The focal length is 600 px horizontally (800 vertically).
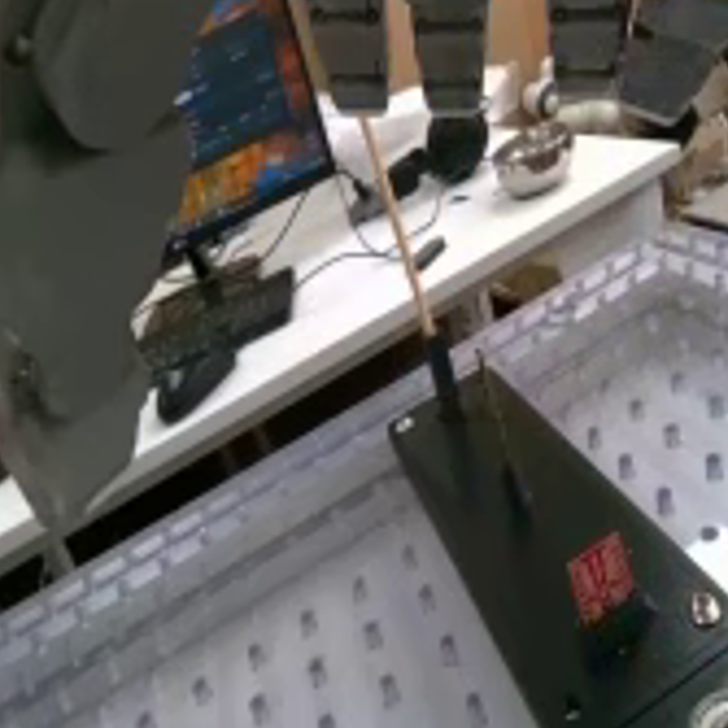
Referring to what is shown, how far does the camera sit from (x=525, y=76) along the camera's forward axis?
264.0cm

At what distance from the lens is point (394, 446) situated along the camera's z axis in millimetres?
334

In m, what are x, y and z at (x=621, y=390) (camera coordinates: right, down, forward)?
(0.133, 0.010, 0.303)

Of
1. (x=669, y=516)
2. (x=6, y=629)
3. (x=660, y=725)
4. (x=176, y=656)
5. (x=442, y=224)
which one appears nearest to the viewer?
(x=660, y=725)

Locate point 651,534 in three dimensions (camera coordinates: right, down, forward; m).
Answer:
(0.106, 0.047, 0.218)

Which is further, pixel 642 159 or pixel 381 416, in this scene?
pixel 642 159

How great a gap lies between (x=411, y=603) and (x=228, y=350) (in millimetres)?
525

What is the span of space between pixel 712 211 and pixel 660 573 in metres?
0.29

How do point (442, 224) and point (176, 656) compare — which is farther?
point (442, 224)

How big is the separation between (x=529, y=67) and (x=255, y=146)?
2058 mm

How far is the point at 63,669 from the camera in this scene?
1.050ft

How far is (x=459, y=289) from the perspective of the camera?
27.84 inches

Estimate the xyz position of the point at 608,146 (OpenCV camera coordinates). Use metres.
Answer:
(0.353, -0.237, 0.832)

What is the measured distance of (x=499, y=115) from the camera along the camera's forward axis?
1.14m

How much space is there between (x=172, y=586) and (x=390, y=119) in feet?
2.76

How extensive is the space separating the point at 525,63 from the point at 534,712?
108.64 inches

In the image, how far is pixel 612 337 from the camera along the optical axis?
0.34 metres

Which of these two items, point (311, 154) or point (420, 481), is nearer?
point (420, 481)

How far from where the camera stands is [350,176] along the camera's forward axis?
1073mm

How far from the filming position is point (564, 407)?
312mm

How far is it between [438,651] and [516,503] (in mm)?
60

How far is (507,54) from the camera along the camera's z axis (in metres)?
2.59

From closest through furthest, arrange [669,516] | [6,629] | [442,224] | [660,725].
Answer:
[660,725]
[669,516]
[6,629]
[442,224]
